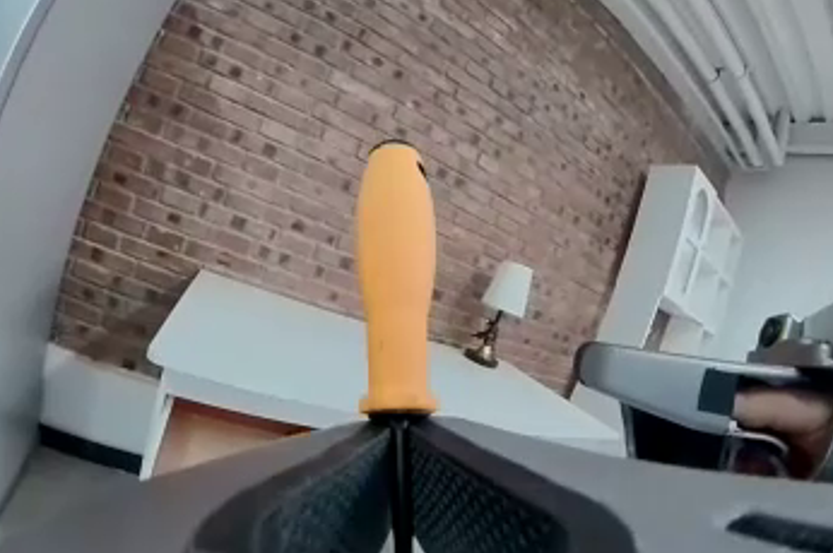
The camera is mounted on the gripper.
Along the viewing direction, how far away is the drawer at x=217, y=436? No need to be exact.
65 centimetres

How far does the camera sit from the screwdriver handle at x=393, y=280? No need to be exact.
11 centimetres

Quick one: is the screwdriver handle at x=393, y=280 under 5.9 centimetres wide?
yep

